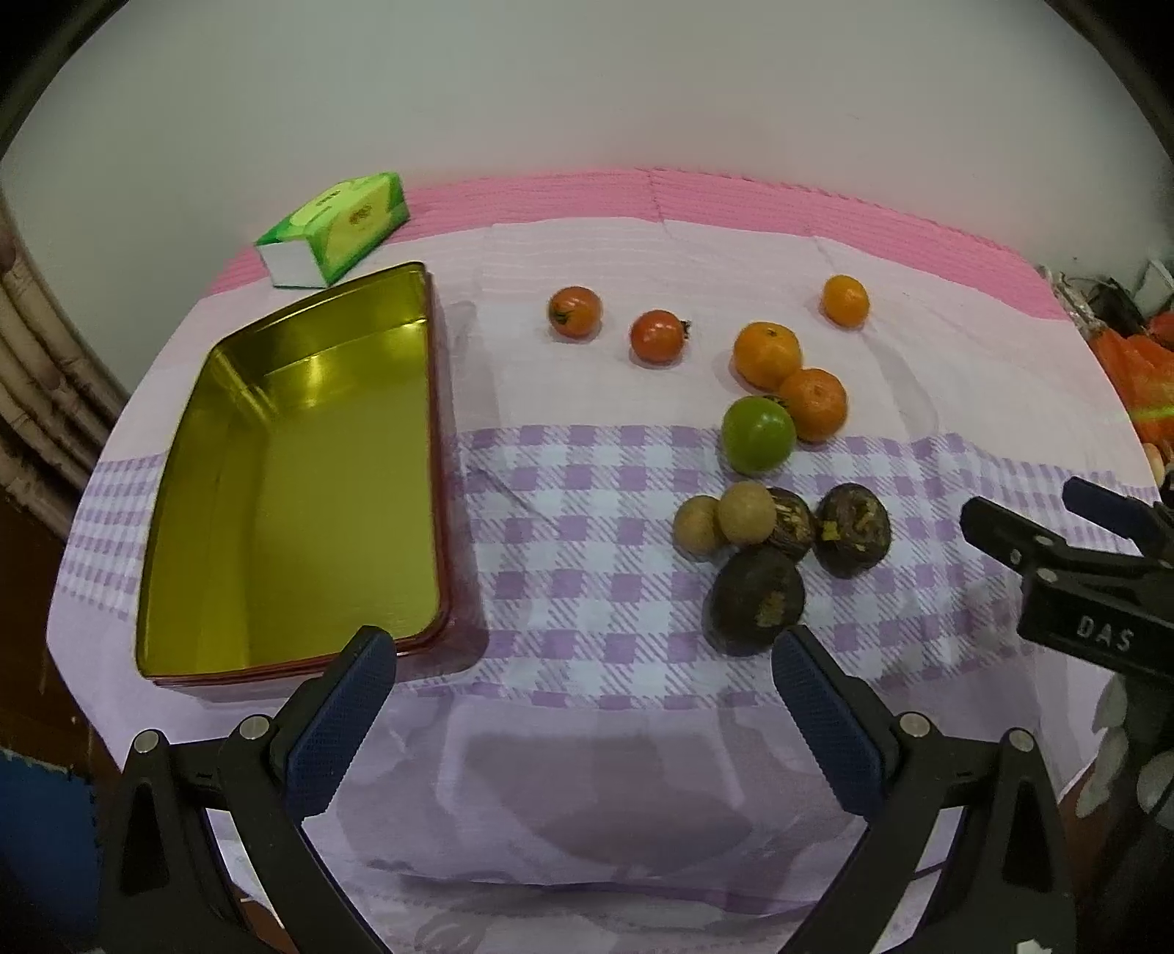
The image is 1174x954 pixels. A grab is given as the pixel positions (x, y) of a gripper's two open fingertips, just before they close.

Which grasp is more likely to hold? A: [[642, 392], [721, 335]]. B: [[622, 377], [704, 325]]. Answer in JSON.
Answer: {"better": "B", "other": "slips"}

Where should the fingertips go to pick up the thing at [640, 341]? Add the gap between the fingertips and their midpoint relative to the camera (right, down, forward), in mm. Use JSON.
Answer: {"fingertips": [[619, 341], [697, 354]], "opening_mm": 45, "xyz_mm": [43, -87, 248]}

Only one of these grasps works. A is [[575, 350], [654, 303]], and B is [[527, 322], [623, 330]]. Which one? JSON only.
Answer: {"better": "B", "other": "slips"}

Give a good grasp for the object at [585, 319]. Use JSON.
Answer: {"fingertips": [[533, 349], [616, 300]]}

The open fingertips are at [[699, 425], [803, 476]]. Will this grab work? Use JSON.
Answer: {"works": true}

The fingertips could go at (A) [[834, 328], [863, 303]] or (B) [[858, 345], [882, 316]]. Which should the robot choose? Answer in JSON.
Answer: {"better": "A", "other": "slips"}

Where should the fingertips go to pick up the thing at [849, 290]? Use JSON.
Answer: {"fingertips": [[806, 292], [877, 329]]}

